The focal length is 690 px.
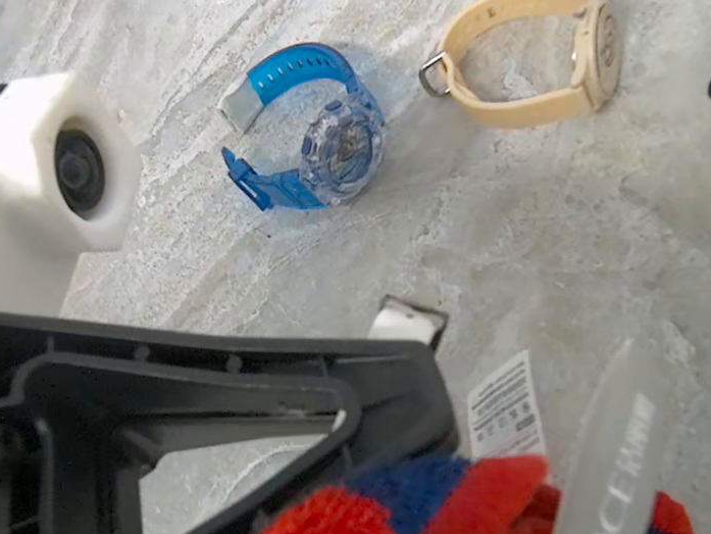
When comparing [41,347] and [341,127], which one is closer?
[41,347]

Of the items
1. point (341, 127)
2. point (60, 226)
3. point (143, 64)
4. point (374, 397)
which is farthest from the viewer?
point (143, 64)

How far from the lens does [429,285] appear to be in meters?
0.280

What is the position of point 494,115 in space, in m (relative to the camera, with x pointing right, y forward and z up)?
(0.052, 0.276, 0.052)

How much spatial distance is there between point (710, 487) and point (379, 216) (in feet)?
0.524

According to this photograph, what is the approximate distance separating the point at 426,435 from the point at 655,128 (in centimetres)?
20.1

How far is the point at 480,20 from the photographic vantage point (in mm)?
304

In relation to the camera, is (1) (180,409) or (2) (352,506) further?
(1) (180,409)

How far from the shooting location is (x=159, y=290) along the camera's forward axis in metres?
0.353

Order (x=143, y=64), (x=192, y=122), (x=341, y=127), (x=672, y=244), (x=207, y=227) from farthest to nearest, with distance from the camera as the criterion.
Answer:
1. (x=143, y=64)
2. (x=192, y=122)
3. (x=207, y=227)
4. (x=341, y=127)
5. (x=672, y=244)

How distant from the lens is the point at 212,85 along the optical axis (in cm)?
39.0

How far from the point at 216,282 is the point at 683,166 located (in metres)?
0.205

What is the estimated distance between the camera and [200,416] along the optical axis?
114 millimetres

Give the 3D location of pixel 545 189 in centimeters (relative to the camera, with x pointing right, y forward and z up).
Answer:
(7.1, 27.1, 2.6)

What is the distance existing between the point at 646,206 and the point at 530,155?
0.162ft

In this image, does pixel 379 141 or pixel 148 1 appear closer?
pixel 379 141

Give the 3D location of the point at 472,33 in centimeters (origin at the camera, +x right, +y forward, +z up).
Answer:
(4.8, 30.6, 8.9)

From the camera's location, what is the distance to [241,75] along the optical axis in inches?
15.02

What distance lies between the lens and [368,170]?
1.004 ft

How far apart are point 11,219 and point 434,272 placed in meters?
0.168

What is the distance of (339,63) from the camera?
1.030 ft

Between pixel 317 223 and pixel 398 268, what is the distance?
0.050 metres

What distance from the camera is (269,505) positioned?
0.094 m
